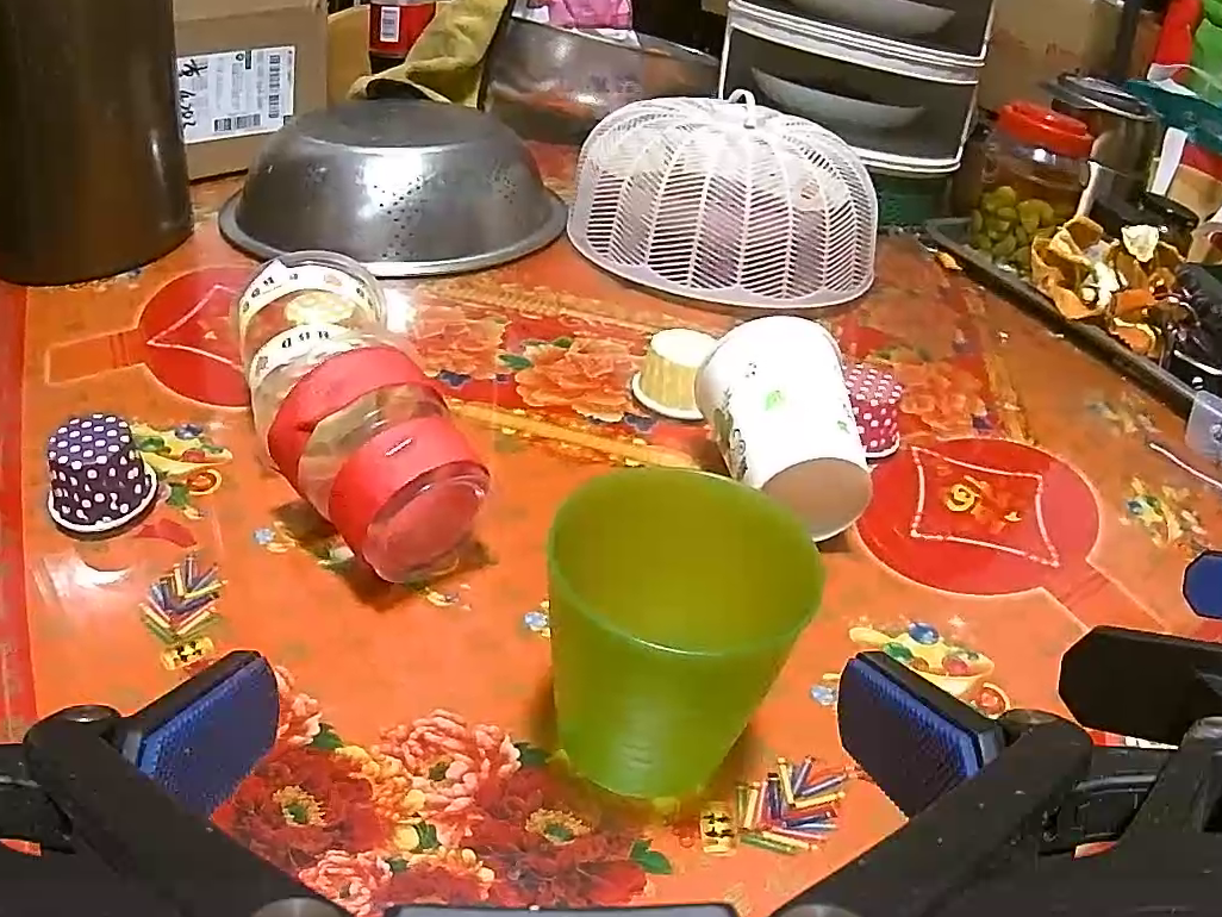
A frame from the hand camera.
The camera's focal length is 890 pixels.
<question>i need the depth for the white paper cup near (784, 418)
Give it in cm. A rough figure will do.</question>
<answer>Estimated at 35 centimeters.</answer>
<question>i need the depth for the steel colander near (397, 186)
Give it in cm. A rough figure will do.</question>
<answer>Estimated at 55 centimeters.</answer>
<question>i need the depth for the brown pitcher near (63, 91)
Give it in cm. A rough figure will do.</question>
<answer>Estimated at 46 centimeters.</answer>
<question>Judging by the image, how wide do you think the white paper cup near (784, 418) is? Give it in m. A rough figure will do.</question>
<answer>roughly 0.06 meters</answer>
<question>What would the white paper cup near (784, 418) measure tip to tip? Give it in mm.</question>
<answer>Somewhere around 99 millimeters.</answer>
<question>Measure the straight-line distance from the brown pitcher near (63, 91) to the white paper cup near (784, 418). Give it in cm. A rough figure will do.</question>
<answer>roughly 47 centimeters</answer>
